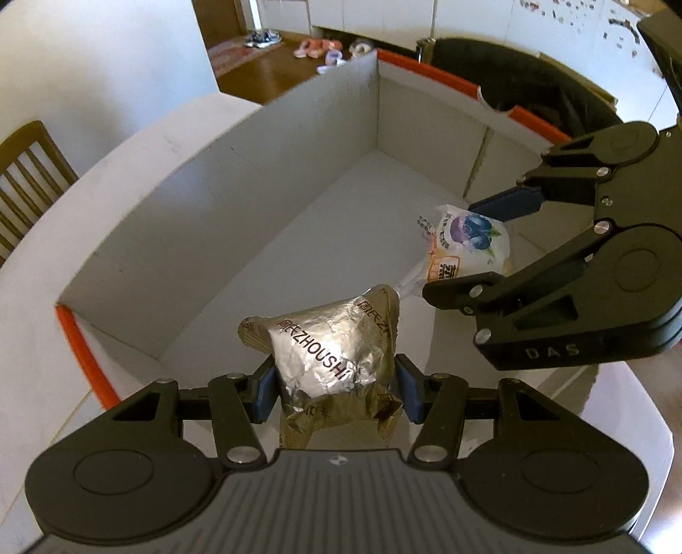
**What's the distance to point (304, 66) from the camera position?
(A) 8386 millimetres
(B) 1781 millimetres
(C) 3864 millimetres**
(B) 1781 millimetres

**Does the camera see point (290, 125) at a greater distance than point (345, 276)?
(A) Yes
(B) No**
(B) No

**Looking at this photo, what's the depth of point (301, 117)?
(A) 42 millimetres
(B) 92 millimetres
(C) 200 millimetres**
(C) 200 millimetres

